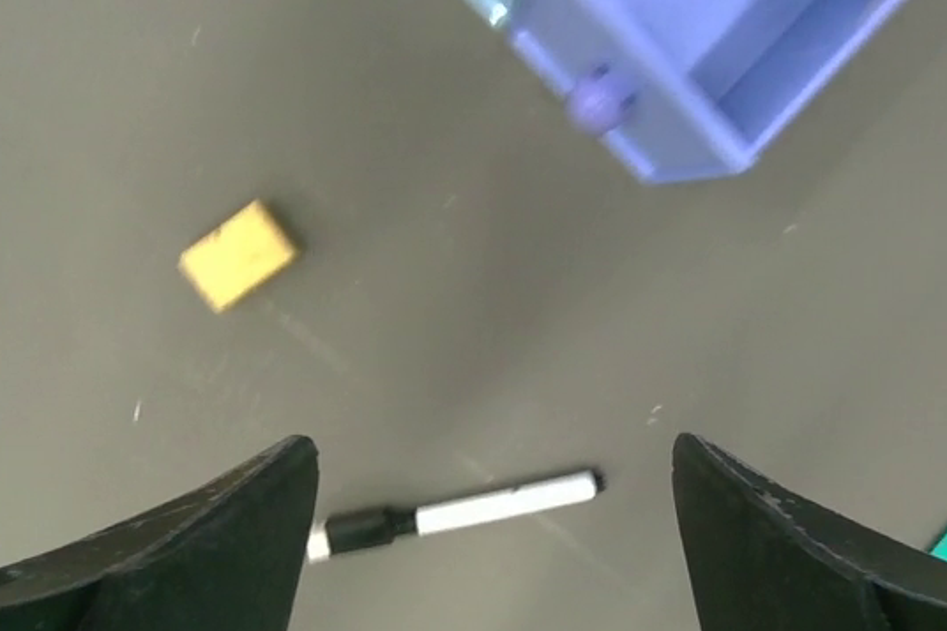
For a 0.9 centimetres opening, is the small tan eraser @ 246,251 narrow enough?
No
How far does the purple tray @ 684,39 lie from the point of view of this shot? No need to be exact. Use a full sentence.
The camera is separated from the purple tray @ 684,39 by 0.24 metres.
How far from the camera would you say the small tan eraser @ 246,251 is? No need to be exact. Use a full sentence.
Along the camera's viewing axis, the small tan eraser @ 246,251 is 0.23 metres out.
